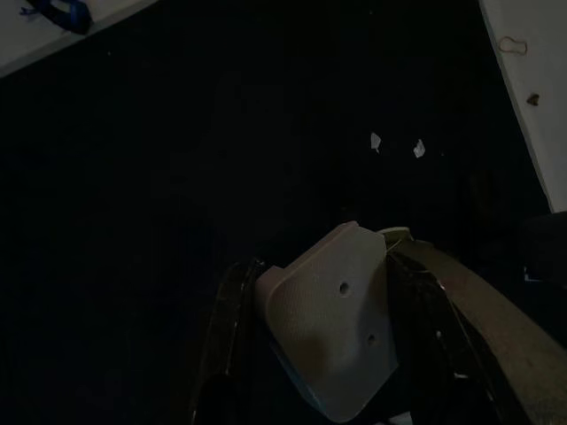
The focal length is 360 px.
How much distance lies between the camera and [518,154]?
0.667 metres

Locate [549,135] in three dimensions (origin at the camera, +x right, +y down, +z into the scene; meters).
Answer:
(0.485, -0.142, 0.668)

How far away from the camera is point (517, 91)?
660 mm

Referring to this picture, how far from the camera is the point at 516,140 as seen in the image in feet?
2.180

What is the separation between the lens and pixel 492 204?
26.42 inches

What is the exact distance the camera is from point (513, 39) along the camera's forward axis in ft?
2.148

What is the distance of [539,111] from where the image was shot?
66.4 cm

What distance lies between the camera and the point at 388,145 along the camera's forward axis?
65.9 centimetres

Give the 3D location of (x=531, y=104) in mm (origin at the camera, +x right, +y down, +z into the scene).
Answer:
(447, -199, 663)

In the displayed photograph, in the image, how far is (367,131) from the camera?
657 millimetres

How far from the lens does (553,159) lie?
0.671 metres
